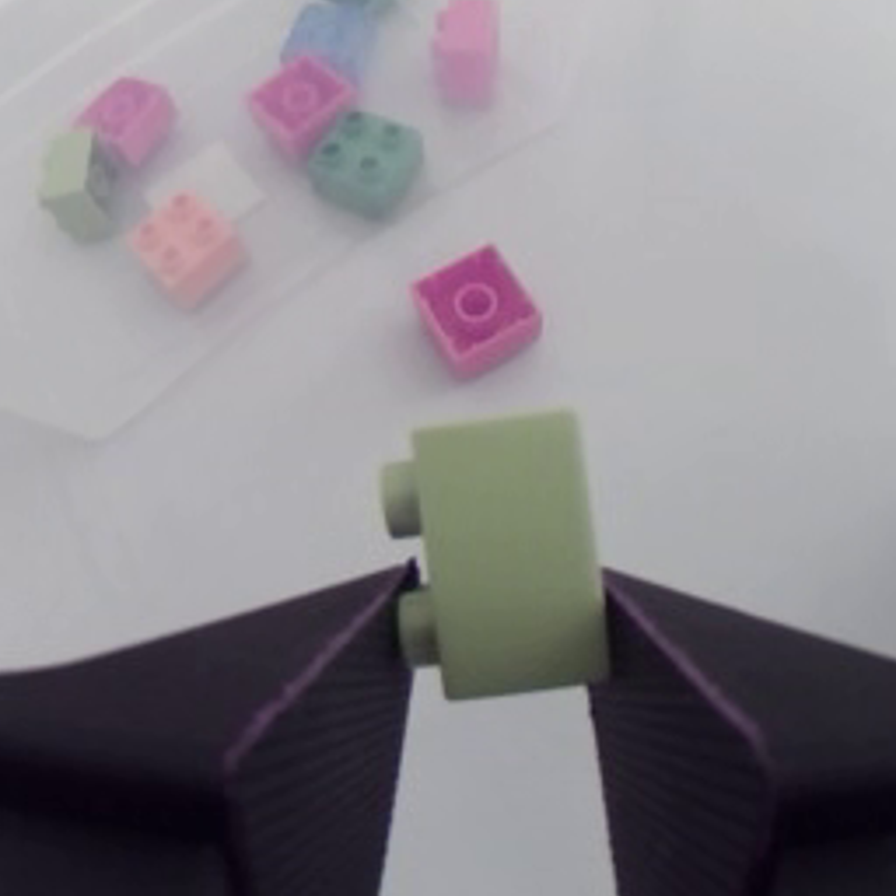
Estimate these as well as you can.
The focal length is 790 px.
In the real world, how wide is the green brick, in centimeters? about 2.0 cm
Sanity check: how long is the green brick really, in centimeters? about 3.3 cm
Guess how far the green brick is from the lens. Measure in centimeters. about 9.0 cm
